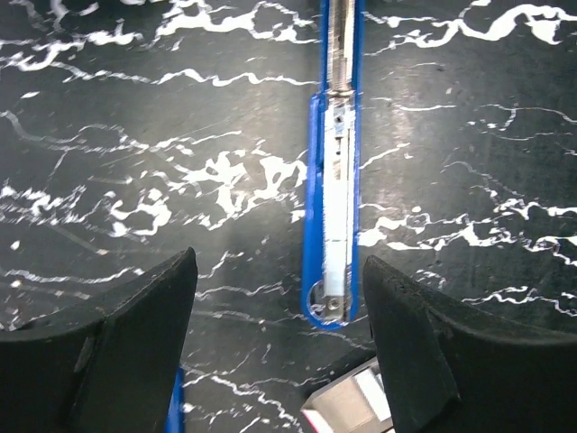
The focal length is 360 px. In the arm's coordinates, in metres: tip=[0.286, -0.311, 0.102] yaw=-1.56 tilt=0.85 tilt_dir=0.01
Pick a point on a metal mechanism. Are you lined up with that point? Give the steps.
Metal mechanism: pixel (329, 257)
Where the gripper would land if lowered vertically: (279, 244)
Gap right in the image ≈ 0.030 m
Gap up in the image ≈ -0.004 m
Image right, in the arm's axes = (cos(yaw), sin(yaw)) = (cos(-1.56), sin(-1.56)) = (0.011, -1.000)
Image up, in the arm's axes = (-sin(yaw), cos(yaw)) = (1.000, 0.011)
Move = gap right · image right + gap up · image up = 0.030 · (0.011, -1.000) + (-0.004) · (1.000, 0.011) = (-0.004, -0.030) m
Goal = tip + move = (0.286, -0.311) + (-0.004, -0.030) = (0.282, -0.341) m
Length of the move = √((-0.004)² + (-0.030)²) = 0.030 m
Lined up (within 0.02 m)? 0.030 ≥ 0.02, so no
